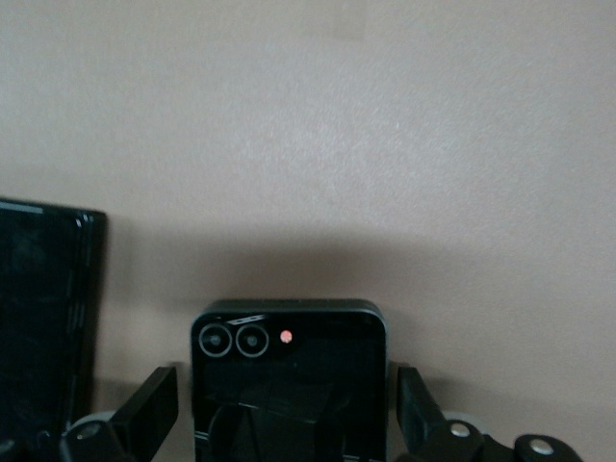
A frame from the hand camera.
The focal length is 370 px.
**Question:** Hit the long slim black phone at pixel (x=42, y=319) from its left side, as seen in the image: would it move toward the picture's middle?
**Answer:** yes

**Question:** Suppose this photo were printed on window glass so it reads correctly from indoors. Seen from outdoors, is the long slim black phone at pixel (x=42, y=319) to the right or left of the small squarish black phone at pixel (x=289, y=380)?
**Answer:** right

